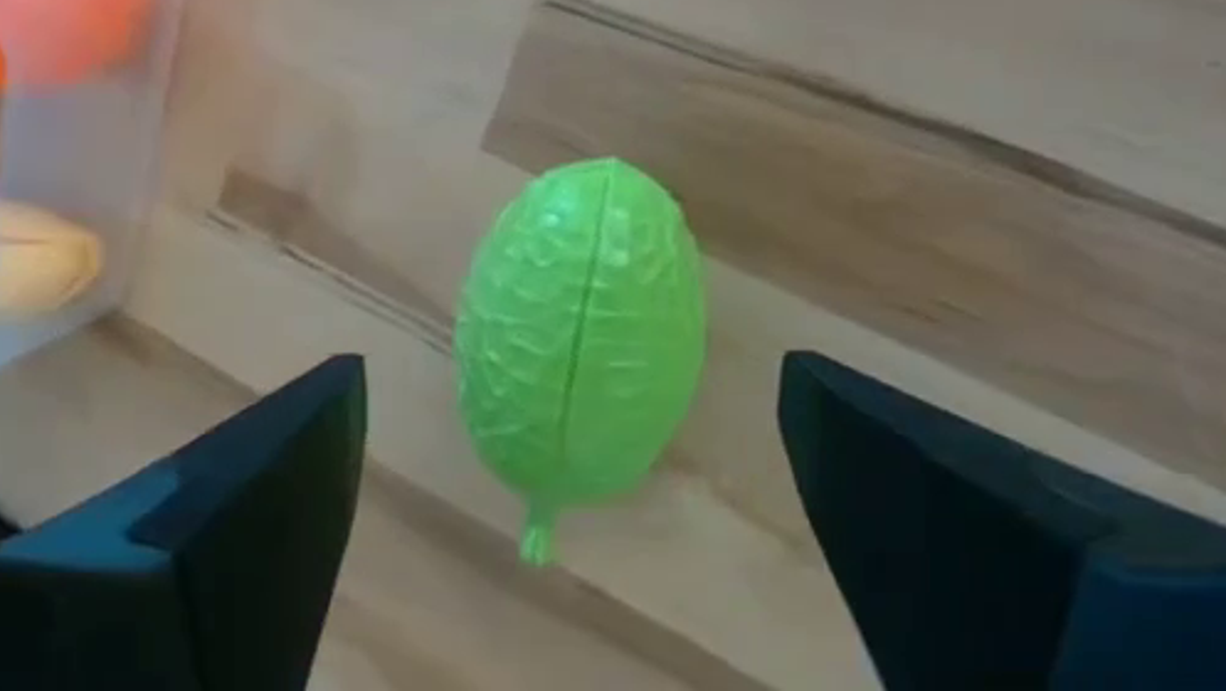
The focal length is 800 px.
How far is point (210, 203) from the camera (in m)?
0.22
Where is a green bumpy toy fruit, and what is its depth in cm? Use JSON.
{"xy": [580, 312], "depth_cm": 14.5}
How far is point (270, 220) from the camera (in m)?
0.22
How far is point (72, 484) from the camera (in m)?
0.26
